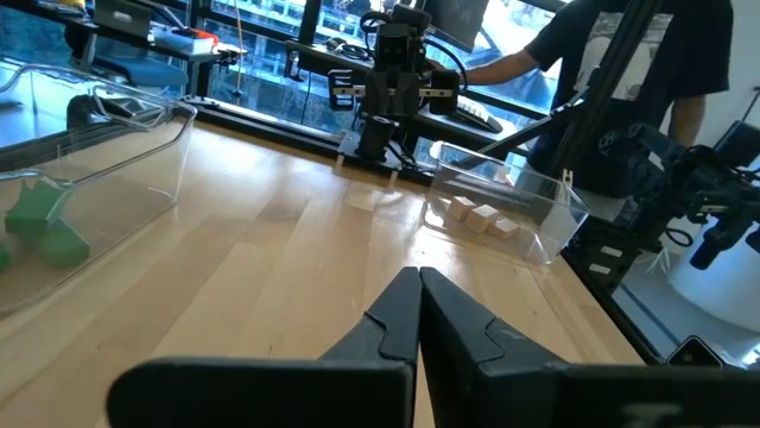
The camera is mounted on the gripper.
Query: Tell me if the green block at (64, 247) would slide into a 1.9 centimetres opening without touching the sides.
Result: No
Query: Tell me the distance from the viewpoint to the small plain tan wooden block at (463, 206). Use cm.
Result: The depth is 60.9 centimetres.
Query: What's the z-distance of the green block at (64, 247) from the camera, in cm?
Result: That's 30.5 centimetres.
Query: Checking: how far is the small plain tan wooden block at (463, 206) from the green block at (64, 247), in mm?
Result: It's about 491 millimetres.
